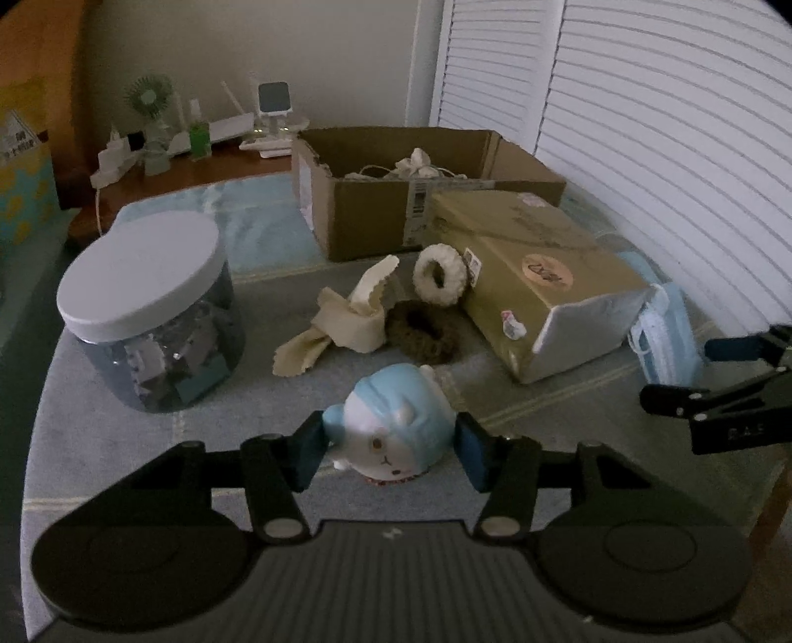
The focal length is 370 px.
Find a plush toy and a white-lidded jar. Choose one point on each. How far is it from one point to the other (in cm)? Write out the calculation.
Plush toy: at (391, 429), depth ≈ 12.7 cm
White-lidded jar: at (147, 302), depth ≈ 12.8 cm
Gap in the image plane ≈ 11.1 cm
Depth gap = 12.8 − 12.7 = 0.1 cm
Total distance = √(gap in the image plane² + depth gap²) = √(11.1² + 0.1²) = 11.1 cm
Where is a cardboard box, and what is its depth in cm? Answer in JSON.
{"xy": [551, 300], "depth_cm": 16.3}
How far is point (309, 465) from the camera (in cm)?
11.0
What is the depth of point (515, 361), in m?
0.195
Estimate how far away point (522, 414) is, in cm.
18.6
